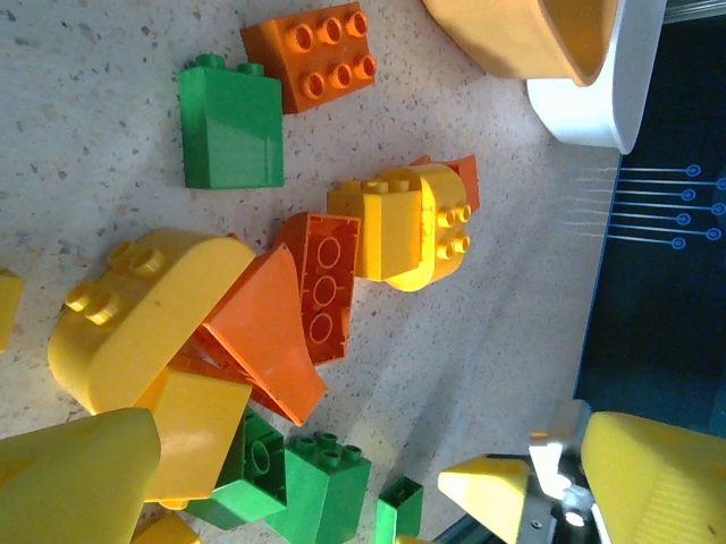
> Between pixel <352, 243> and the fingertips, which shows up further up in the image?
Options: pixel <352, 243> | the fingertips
pixel <352, 243>
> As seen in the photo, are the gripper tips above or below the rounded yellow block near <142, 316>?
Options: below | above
below
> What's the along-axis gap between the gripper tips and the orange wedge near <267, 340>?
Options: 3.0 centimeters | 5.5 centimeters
5.5 centimeters
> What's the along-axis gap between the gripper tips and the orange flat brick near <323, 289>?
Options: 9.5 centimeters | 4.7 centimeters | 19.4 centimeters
9.5 centimeters
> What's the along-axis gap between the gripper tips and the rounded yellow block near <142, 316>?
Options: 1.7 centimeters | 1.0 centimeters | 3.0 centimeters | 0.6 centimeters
3.0 centimeters
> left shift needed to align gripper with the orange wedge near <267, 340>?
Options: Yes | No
Yes
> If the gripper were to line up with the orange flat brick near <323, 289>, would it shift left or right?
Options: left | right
left
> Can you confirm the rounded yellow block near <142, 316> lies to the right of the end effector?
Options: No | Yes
No
